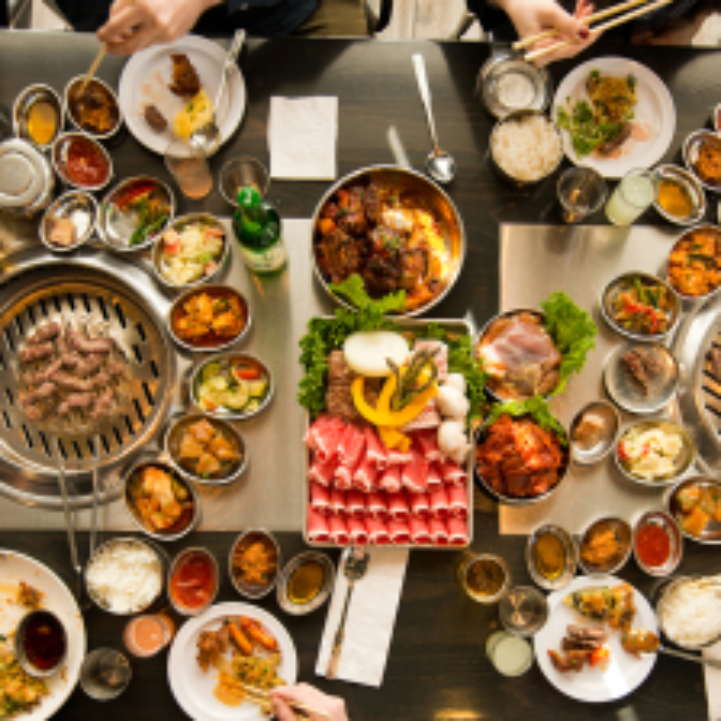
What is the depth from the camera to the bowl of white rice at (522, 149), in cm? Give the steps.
Edge pixels: (489, 149), (563, 149)
Actual size parallel to the image plane ≈ 22.9 cm
Apparent size = 563 − 489 = 74 px
Focal length ≈ 800 px
Depth = focal length × actual size ÷ apparent size = 800 × 22.9 ÷ 74 = 247.6 cm
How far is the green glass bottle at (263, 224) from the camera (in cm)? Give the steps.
Edge pixels: (249, 185), (266, 276)
Actual size parallel to the image plane ≈ 26.3 cm
Apparent size = √((266 − 249)² + (276 − 185)²) = 93 px
Depth = focal length × actual size ÷ apparent size = 800 × 26.3 ÷ 93 = 226.2 cm
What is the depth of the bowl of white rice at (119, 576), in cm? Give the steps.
Edge pixels: (84, 574), (164, 574)
Actual size parallel to the image plane ≈ 23.5 cm
Apparent size = 164 − 84 = 80 px
Depth = focal length × actual size ÷ apparent size = 800 × 23.5 ÷ 80 = 235.0 cm
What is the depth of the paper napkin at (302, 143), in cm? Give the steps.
Edge pixels: (304, 96), (304, 180)
Actual size parallel to the image plane ≈ 26.1 cm
Apparent size = 180 − 96 = 84 px
Depth = focal length × actual size ÷ apparent size = 800 × 26.1 ÷ 84 = 248.6 cm
